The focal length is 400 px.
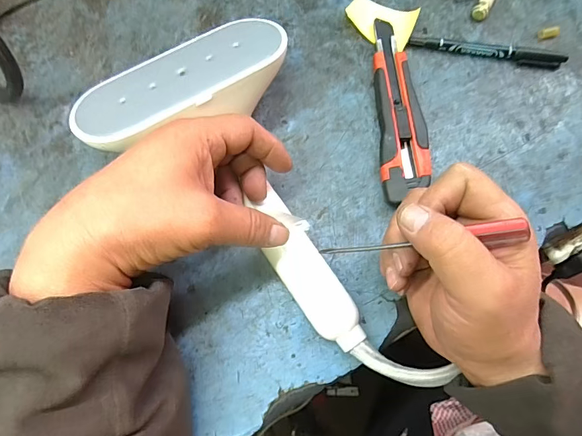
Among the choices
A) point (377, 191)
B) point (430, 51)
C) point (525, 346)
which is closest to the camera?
point (525, 346)

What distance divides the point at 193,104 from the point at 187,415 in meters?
0.20

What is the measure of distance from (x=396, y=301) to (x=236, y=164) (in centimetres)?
15.6

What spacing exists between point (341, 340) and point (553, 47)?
331 mm

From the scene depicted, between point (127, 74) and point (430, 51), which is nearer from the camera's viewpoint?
point (127, 74)

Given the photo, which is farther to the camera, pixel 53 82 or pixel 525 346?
pixel 53 82

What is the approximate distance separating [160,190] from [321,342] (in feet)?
0.52

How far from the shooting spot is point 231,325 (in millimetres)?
294

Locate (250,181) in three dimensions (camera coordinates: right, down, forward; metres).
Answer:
(-0.029, -0.026, 0.283)

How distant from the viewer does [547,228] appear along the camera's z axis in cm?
31.3

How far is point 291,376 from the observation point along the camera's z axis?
11.06 inches

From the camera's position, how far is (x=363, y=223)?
31.7 centimetres

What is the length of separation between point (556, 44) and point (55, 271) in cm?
44.1

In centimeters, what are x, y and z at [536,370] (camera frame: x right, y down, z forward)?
(14.1, 8.8, 22.9)

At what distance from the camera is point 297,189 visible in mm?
329

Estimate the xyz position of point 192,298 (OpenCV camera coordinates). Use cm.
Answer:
(-7.5, 6.1, 30.1)

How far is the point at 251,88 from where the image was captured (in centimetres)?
29.1

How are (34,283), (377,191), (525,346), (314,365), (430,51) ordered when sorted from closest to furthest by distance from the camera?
1. (34,283)
2. (525,346)
3. (314,365)
4. (377,191)
5. (430,51)

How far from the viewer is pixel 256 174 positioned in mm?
284

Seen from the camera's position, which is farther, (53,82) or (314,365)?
(53,82)

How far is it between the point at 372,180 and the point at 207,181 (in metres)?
0.15

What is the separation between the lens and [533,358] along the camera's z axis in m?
0.23

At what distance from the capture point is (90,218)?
0.640 feet
